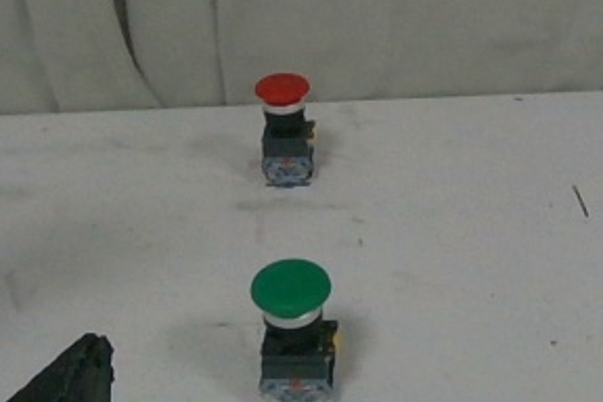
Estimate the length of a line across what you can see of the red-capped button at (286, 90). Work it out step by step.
True span: about 3.6 cm
Opposite edges: (256, 90), (308, 90)
Span in pixels = 308 - 256 = 52 px
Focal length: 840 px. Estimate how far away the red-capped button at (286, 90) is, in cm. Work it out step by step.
Depth = focal length * true span / span in pixels = 840 * 3.6 / 52 = 58.2 cm
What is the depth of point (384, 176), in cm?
62.0
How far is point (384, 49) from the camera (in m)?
0.688
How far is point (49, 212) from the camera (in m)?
0.591
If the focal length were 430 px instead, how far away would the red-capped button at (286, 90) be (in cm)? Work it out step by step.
Depth = focal length * true span / span in pixels = 430 * 3.6 / 52 = 29.8 cm
